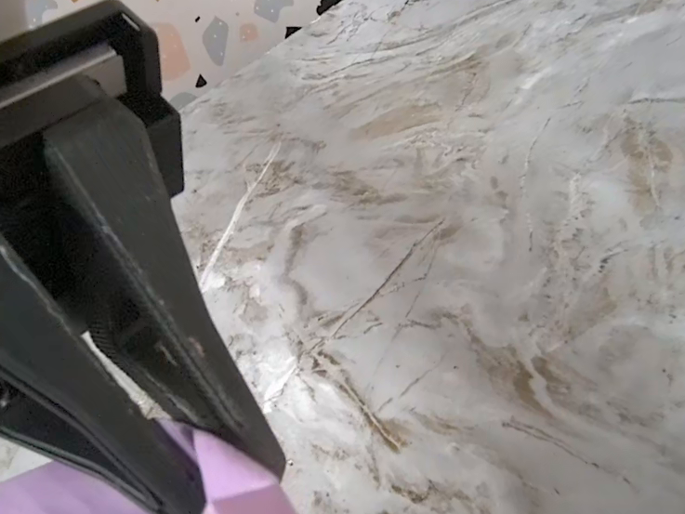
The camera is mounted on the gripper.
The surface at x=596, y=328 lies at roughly 0.280m from the camera.
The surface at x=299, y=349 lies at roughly 0.338m from the camera.
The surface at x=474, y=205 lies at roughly 0.365m from the camera.
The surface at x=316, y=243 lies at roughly 0.395m from the camera.
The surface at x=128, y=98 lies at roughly 0.164m from the camera.
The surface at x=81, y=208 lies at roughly 0.127m from the camera.
